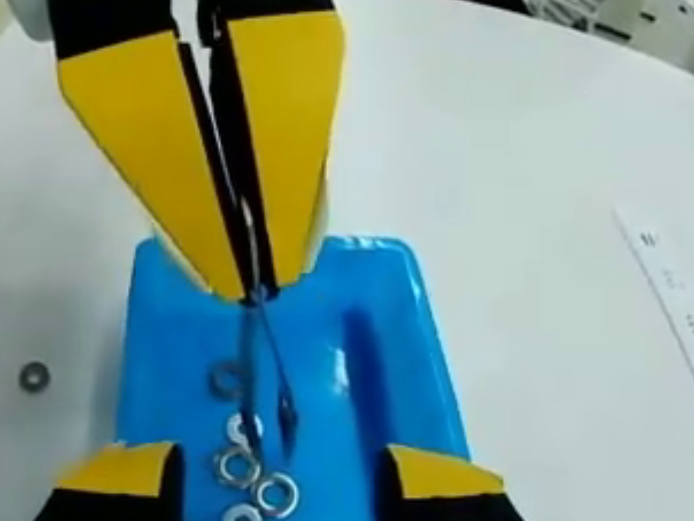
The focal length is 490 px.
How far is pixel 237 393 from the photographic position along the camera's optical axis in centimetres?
20.9

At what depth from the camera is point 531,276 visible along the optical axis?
0.303 meters

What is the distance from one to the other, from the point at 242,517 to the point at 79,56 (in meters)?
0.179

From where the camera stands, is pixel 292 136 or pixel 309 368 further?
pixel 309 368

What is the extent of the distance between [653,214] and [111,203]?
449 mm

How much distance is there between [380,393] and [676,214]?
0.374m

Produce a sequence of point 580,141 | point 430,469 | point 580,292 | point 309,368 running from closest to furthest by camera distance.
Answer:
1. point 430,469
2. point 309,368
3. point 580,292
4. point 580,141

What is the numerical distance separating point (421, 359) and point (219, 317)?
0.101m

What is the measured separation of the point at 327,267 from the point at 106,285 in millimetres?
118

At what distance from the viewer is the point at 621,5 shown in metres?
3.241

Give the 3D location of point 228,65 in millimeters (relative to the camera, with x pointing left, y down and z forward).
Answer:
(20, -34, 77)

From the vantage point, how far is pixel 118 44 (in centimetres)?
6.7

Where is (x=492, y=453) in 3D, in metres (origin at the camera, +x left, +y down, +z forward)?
(-0.074, 0.095, 0.221)

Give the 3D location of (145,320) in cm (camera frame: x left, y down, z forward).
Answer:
(8.1, 2.5, 18.4)

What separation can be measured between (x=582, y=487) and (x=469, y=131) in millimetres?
294

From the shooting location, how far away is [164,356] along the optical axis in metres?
0.213

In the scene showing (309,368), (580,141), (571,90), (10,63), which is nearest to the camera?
(309,368)

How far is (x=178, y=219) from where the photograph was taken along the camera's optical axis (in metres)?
0.073

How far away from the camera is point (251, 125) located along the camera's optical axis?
7.6 centimetres

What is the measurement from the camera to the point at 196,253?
2.96 inches

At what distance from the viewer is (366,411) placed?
8.66 inches

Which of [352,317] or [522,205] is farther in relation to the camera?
[522,205]

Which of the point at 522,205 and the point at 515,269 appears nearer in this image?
the point at 515,269
